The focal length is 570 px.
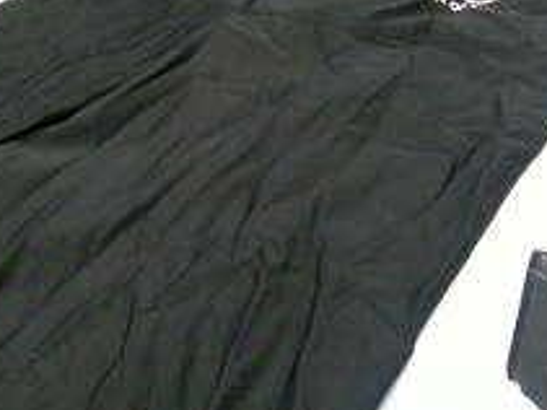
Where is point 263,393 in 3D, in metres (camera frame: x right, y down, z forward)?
(-0.003, 0.054, 0.161)

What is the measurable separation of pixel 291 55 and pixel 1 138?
15.1 centimetres

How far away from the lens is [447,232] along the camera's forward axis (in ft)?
0.657

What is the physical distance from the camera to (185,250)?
0.202 metres

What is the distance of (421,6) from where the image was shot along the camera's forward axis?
30.2cm

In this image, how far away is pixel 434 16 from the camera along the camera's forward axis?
11.58 inches

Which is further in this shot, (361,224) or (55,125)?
(55,125)

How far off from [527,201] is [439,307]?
0.058m

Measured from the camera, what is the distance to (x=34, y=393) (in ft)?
0.536

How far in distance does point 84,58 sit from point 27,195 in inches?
4.76

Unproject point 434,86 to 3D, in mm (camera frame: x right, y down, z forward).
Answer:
(67, -50, 258)

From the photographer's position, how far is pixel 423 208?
0.209m

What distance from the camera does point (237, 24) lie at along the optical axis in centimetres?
31.6

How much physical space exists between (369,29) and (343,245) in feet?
0.460

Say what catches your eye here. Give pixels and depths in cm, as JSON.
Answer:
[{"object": "fabric", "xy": [213, 105], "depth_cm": 26.7}]

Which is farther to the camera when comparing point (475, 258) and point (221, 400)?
point (475, 258)

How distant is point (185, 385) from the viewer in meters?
0.164

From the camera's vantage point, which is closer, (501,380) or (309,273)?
(501,380)
